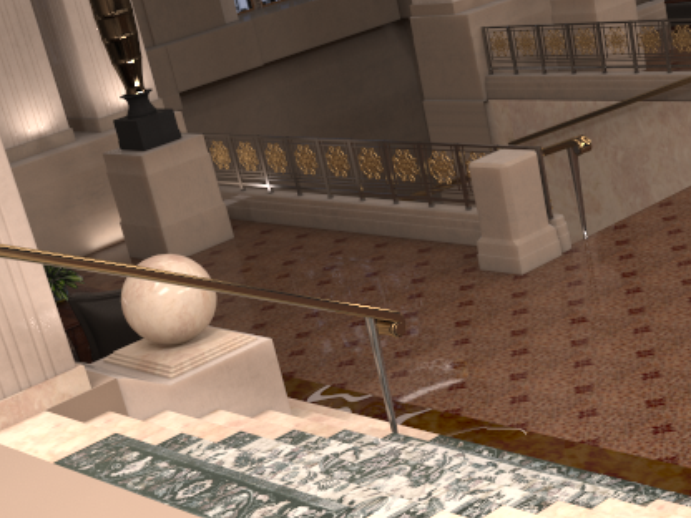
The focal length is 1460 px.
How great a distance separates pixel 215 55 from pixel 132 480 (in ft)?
57.0

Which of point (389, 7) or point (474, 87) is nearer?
point (474, 87)

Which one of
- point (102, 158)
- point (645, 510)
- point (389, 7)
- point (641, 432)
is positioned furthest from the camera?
point (389, 7)

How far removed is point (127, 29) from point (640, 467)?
7.31 metres

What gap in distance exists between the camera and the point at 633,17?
16.9 m

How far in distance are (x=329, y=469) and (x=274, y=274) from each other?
5894 millimetres

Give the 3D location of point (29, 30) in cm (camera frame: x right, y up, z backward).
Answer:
(-284, 201, -1413)

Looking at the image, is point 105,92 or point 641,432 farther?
point 105,92

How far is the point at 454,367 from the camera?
30.5 feet

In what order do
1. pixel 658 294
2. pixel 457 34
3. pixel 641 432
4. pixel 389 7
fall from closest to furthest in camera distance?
pixel 641 432 < pixel 658 294 < pixel 457 34 < pixel 389 7

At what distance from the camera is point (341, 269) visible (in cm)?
1196

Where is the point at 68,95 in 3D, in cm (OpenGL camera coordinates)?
(-264, 152, -1489)

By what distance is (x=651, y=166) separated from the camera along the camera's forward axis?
1573 centimetres

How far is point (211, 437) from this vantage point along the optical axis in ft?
23.3

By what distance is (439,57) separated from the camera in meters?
17.7

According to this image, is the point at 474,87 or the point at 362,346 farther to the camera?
the point at 474,87

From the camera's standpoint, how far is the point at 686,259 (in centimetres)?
1033

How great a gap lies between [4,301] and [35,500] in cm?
127

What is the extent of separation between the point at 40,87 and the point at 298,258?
10.8 ft

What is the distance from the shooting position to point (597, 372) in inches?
342

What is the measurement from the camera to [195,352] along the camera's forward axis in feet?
25.9

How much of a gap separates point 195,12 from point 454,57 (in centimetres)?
673

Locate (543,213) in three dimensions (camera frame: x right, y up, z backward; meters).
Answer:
(1.47, 0.34, -10.94)
